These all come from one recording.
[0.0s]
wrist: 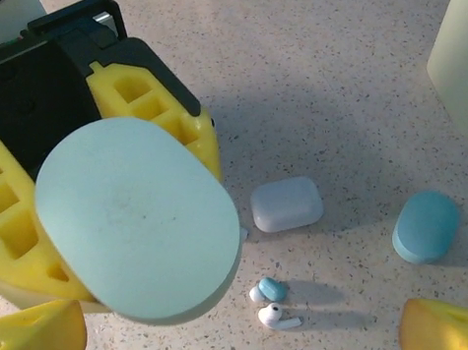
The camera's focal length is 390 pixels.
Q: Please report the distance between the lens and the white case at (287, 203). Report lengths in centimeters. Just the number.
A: 32.5
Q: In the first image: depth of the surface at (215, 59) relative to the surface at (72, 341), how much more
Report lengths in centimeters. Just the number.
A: 36.1
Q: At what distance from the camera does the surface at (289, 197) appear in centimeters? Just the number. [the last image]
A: 32.7
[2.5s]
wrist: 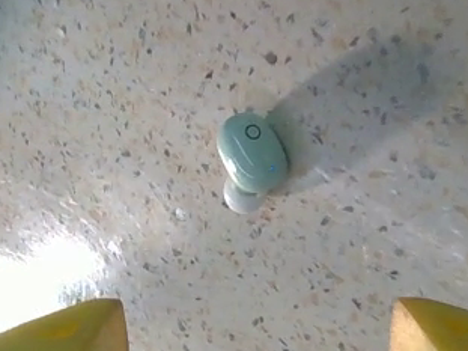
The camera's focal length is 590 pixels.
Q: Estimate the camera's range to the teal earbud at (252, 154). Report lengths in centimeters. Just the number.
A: 15.0
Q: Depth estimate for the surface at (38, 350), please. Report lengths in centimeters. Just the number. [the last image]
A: 7.6
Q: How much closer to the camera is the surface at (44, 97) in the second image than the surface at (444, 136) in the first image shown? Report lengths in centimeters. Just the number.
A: 13.5
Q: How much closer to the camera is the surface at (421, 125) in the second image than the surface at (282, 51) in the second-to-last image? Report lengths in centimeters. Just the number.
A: 31.1
